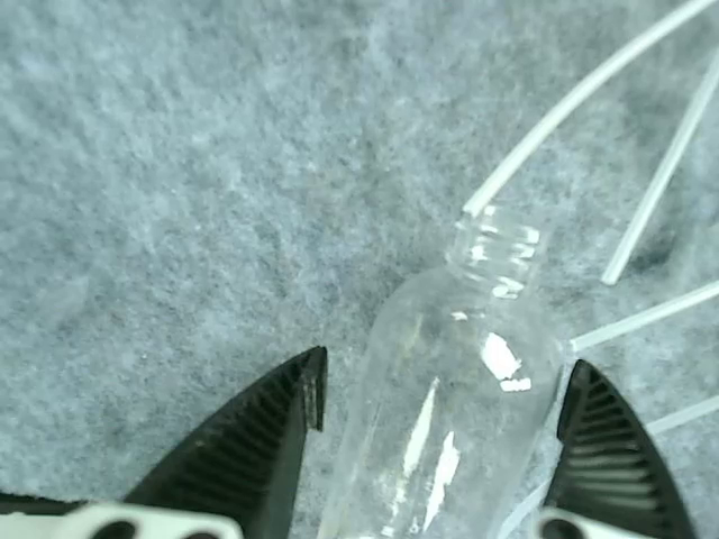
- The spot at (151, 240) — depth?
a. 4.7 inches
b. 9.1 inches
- a
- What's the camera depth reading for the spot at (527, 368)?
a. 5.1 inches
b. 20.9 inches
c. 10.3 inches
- a
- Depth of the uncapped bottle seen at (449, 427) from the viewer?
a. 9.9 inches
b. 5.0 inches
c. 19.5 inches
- b
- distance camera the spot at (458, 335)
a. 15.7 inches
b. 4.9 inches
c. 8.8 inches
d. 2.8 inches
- b
